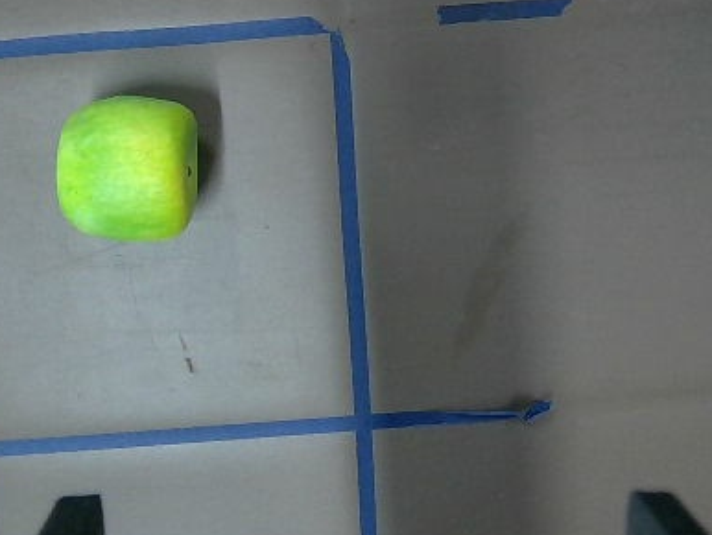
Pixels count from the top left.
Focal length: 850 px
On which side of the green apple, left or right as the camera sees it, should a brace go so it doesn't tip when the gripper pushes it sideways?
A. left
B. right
A. left
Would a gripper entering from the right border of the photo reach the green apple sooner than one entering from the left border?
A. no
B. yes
A. no
